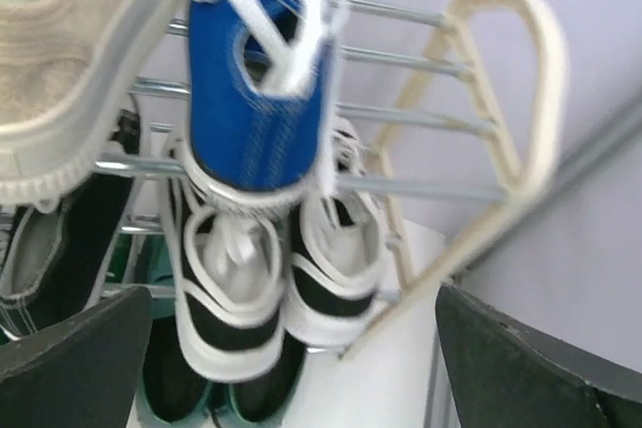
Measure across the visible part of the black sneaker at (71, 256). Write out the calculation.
True size ~ 7.1 cm
Opposite edges: (9, 233), (106, 269)
Size in pixels = sqrt((106 - 9)**2 + (269 - 233)**2) = 103 px
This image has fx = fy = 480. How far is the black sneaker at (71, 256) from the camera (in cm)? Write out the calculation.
Depth = focal length * true size / size in pixels = 480 * 7.1 / 103 = 33.1 cm
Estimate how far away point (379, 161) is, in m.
0.509
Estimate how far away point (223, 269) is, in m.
0.311
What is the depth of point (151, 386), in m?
0.428
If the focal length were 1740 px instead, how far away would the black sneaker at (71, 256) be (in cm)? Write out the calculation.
Depth = focal length * true size / size in pixels = 1740 * 7.1 / 103 = 119.9 cm
